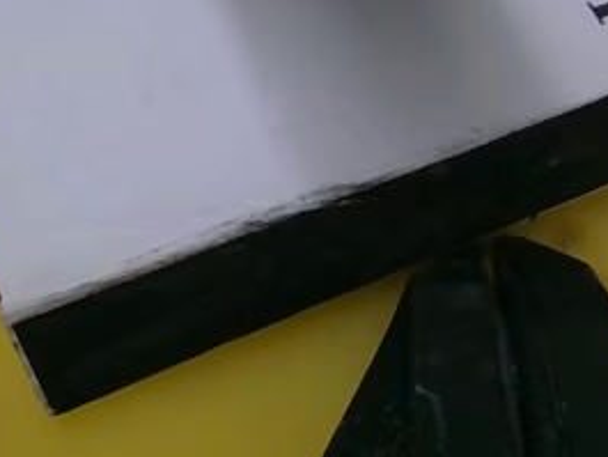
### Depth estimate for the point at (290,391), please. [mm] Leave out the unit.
93

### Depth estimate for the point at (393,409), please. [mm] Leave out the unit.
75

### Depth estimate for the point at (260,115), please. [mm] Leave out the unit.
93

